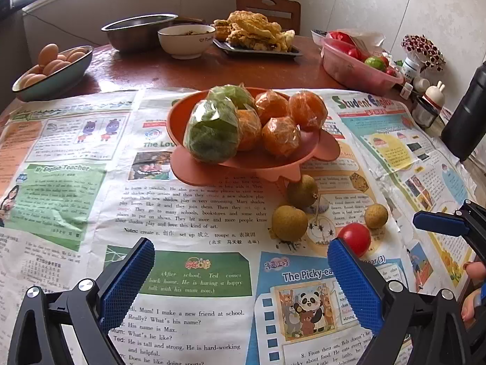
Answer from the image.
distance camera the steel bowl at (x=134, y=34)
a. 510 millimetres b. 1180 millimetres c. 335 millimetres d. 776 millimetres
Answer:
c.
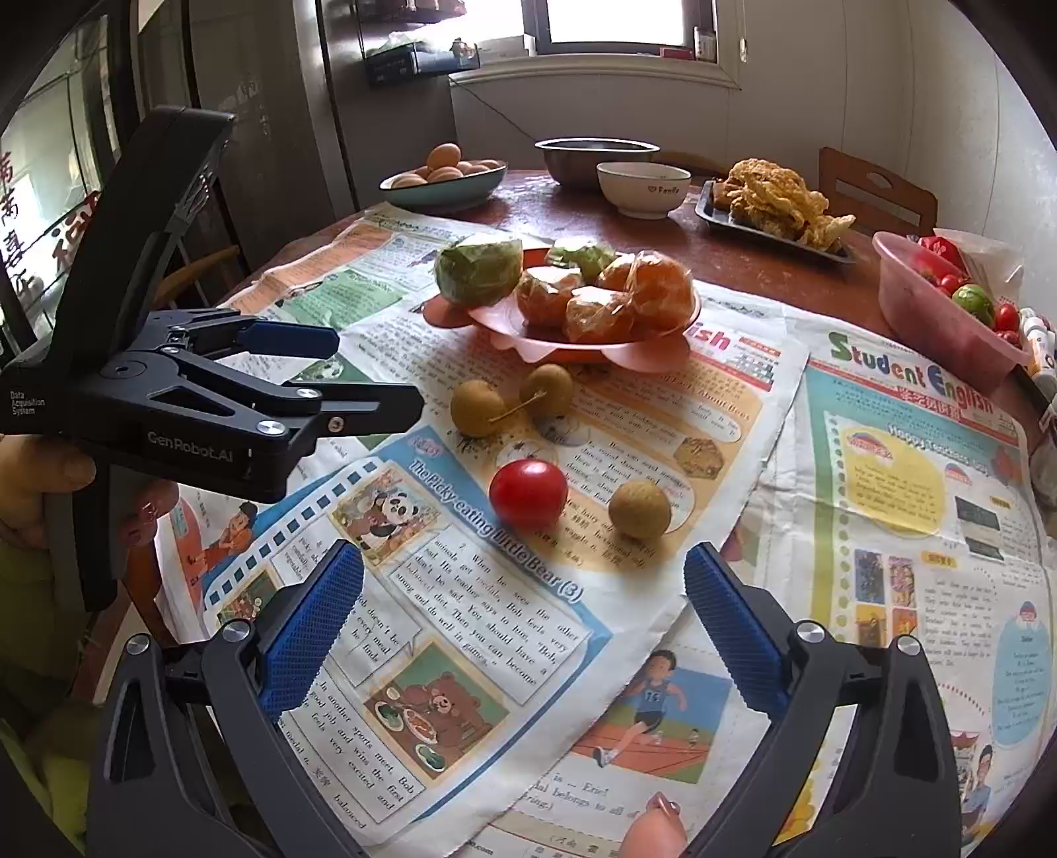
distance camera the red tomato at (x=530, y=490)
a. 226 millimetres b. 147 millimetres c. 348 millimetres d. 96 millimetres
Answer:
b.
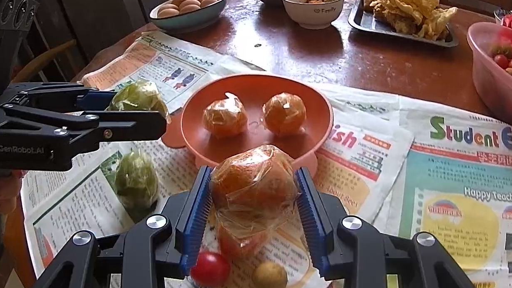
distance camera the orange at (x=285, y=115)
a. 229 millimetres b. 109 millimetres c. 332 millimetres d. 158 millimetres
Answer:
a.
